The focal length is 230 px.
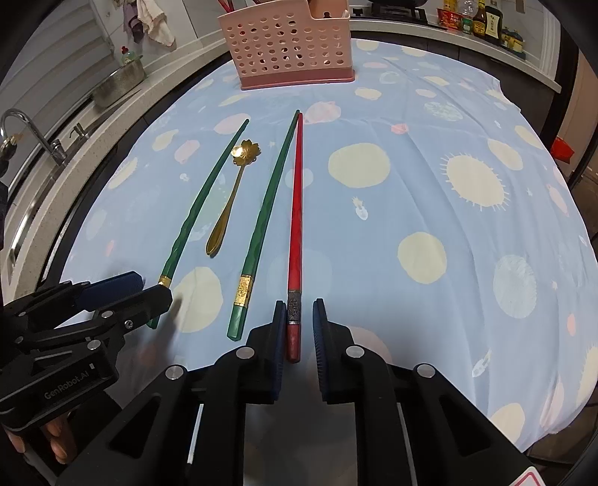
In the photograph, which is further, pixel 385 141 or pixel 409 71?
pixel 409 71

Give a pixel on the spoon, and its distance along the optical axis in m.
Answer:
(230,202), 0.177 m

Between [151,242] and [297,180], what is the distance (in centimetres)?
13.7

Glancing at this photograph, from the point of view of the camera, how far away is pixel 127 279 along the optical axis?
138 millimetres

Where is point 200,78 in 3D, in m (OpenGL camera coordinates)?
(-0.280, 0.481, -0.466)

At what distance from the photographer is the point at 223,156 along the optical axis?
0.21 metres

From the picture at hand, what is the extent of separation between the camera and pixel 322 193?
0.542 feet

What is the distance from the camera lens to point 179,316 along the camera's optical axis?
0.14 m

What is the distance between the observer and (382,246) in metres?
0.14

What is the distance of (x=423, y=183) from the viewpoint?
155mm

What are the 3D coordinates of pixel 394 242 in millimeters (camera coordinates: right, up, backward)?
(59, 5, -137)

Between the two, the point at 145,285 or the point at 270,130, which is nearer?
the point at 145,285

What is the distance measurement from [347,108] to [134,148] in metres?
0.36

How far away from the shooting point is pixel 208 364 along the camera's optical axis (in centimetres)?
11.8

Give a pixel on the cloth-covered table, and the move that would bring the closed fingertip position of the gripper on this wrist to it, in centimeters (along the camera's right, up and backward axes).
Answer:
(448, 224), offset (10.1, 5.5, -0.6)

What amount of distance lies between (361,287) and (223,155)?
184mm

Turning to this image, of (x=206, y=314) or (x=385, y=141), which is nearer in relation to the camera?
(x=206, y=314)

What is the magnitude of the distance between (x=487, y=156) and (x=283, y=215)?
0.693 feet

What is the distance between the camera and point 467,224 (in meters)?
0.13
